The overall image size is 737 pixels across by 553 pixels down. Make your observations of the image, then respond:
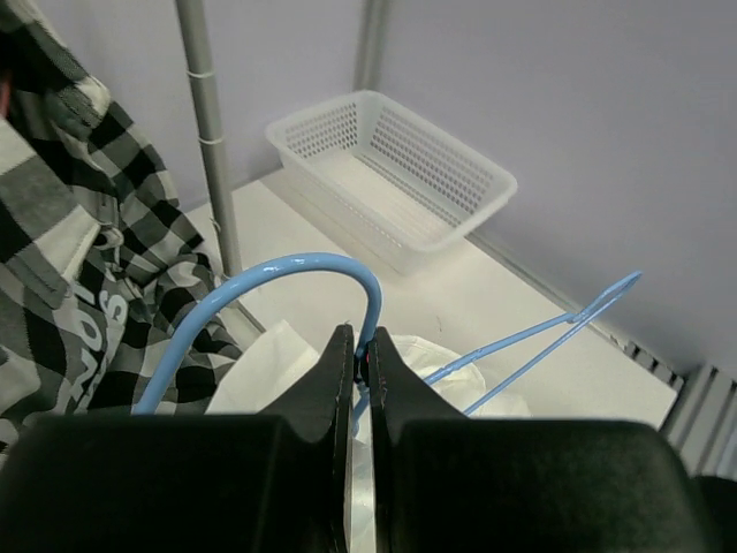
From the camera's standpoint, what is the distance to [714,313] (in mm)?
620

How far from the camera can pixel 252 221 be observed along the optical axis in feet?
2.349

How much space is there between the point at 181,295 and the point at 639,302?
0.659 metres

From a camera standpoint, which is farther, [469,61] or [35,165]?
[469,61]

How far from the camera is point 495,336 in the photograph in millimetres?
642

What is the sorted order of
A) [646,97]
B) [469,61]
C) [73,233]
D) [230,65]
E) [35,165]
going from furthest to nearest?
1. [469,61]
2. [230,65]
3. [646,97]
4. [73,233]
5. [35,165]

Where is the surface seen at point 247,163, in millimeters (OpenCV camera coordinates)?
(-212, -203, 771)

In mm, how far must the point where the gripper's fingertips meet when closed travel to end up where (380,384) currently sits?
55

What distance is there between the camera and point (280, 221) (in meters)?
0.725

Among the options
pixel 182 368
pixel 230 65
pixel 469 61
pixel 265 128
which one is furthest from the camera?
pixel 265 128

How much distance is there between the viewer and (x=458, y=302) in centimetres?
67.3

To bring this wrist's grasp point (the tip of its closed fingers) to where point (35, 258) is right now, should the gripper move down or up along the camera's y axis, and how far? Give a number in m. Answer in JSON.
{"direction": "up", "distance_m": 0.031}

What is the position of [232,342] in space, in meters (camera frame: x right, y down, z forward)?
(-0.150, 0.067, 0.487)

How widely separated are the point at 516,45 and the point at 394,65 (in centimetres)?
23.7

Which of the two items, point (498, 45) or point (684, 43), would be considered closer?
point (684, 43)

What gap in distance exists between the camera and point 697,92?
1.672 feet

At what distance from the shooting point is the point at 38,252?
23.1cm

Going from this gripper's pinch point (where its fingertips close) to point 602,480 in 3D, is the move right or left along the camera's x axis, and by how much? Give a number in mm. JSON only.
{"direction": "right", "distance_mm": 19}

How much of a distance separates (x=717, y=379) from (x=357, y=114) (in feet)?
2.378

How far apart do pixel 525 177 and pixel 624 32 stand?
237 millimetres

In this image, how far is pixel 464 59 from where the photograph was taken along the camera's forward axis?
692 millimetres

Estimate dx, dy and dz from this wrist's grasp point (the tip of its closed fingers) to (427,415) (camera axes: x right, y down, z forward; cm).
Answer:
(1.2, 0.4, -7.2)

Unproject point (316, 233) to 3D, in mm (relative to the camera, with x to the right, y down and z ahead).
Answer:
(-87, -76, 720)

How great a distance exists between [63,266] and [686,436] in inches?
27.98

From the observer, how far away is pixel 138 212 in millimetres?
563

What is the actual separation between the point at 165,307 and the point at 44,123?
24.6 cm

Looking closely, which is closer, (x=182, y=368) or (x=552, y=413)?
(x=182, y=368)
